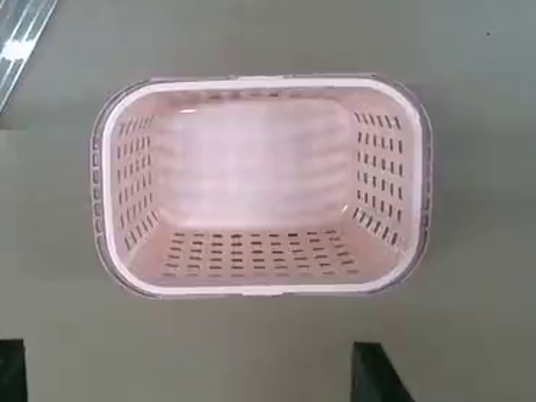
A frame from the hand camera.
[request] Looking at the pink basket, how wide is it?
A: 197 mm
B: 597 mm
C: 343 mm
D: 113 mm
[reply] A
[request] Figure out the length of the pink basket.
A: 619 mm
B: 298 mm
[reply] B
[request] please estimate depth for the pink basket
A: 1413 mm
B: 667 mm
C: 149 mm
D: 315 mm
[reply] B
